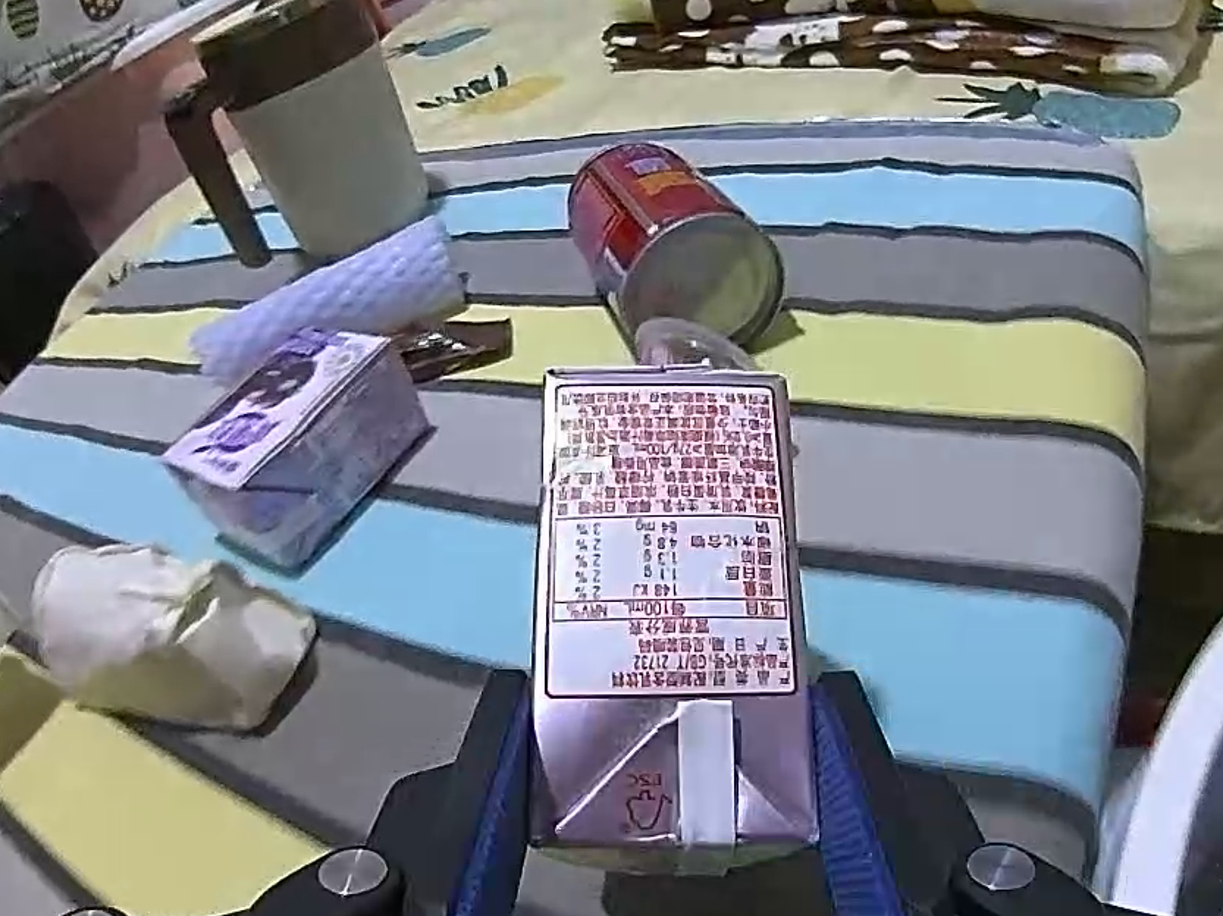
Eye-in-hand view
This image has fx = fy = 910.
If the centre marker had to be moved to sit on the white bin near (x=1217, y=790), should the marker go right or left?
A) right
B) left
A
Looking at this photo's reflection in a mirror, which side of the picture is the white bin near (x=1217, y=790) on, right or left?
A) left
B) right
A
